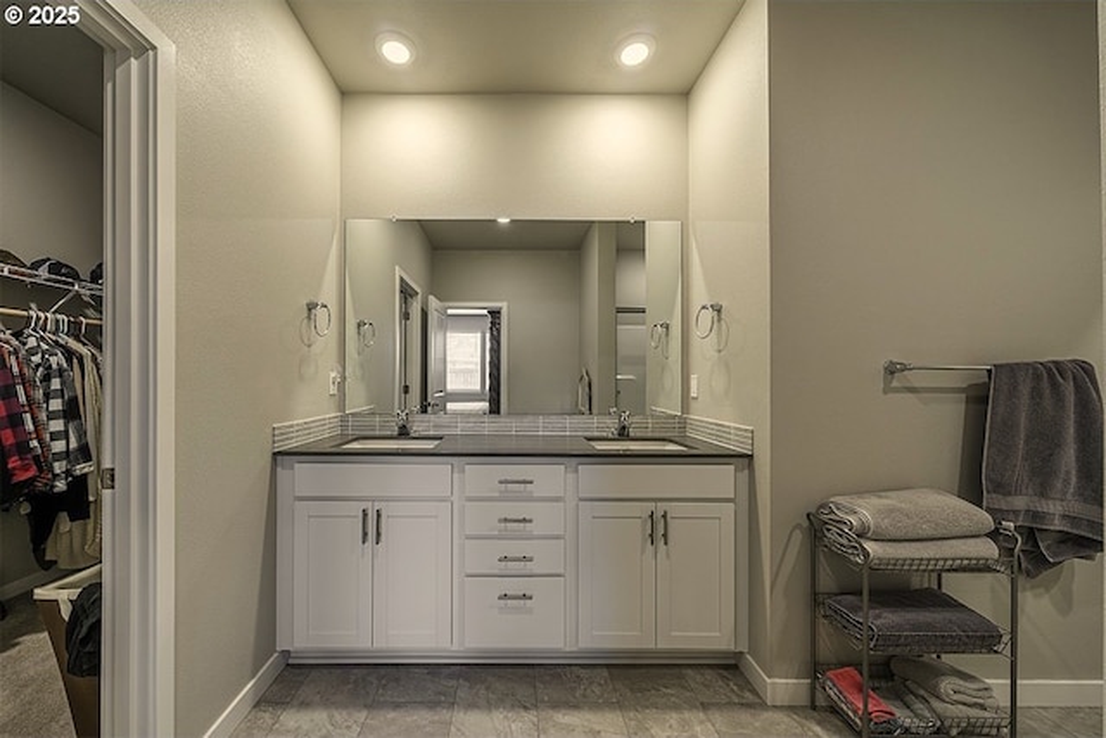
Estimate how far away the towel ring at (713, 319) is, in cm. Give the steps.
Endpoints: (706, 303), (706, 338)
Actual size ≈ 16.3 cm
Size in pixels = 338 − 303 = 35 px
Focal length ≈ 570 px
Distance from the camera = focal length × actual size ÷ size in pixels = 570 × 16.3 ÷ 35 = 265.5 cm
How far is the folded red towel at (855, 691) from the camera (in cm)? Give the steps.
Endpoints: (832, 668), (886, 721)
Actual size ≈ 24.5 cm
Size in pixels = √((886 − 832)² + (721 − 668)²) = 76 px
Distance from the camera = focal length × actual size ÷ size in pixels = 570 × 24.5 ÷ 76 = 183.8 cm
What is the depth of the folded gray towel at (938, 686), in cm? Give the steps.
Endpoints: (891, 658), (998, 706)
Actual size ≈ 38.6 cm
Size in pixels = √((998 − 891)² + (706 − 658)²) = 117 px
Distance from the camera = focal length × actual size ÷ size in pixels = 570 × 38.6 ÷ 117 = 188.1 cm
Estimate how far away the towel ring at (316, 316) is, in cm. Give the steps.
Endpoints: (319, 300), (319, 338)
Actual size ≈ 16.8 cm
Size in pixels = 338 − 300 = 38 px
Distance from the camera = focal length × actual size ÷ size in pixels = 570 × 16.8 ÷ 38 = 252.0 cm
